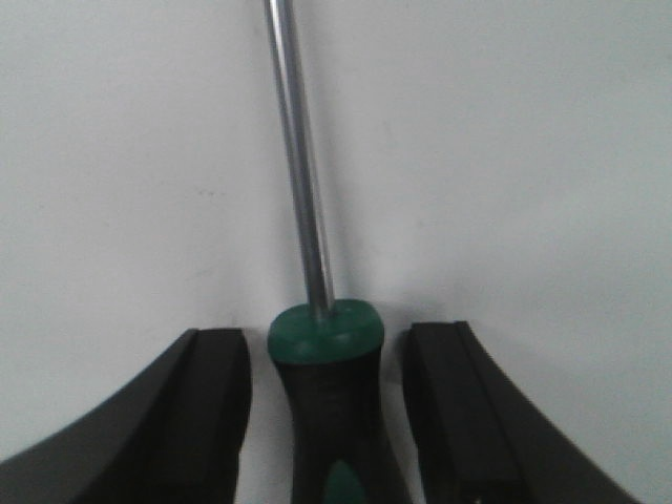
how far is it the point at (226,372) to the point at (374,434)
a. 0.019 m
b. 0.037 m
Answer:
b
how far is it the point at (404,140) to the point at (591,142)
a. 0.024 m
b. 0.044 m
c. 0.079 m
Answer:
b
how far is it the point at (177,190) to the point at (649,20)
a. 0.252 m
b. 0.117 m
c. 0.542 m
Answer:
b
